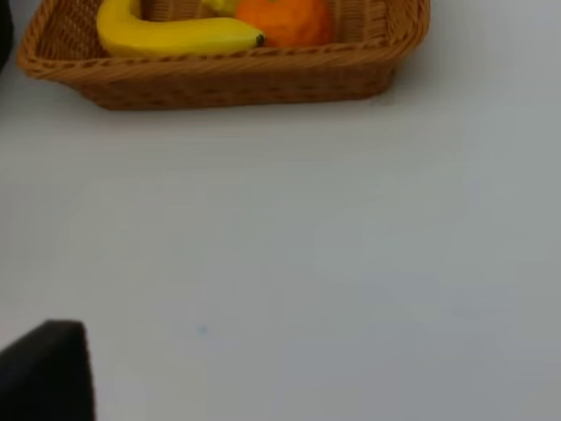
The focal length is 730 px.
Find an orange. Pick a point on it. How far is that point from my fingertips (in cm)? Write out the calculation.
Where the fingertips would meet: at (388, 355), depth ≈ 12.0 cm
Orange: at (290, 10), depth ≈ 53.1 cm
Ahead = object depth - fingertip depth = 53.1 - 12.0 = 41.1 cm
Right of the fingertips ≈ -5.5 cm
Down from the fingertips ≈ -14.6 cm
Distance = √(ahead² + right² + down²) = √(41.1² + (-5.5)² + (-14.6)²) = 44.0 cm
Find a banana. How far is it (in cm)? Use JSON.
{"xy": [126, 34], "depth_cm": 55.2}
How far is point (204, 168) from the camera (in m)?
0.53
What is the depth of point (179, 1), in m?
0.65
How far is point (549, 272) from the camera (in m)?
0.44
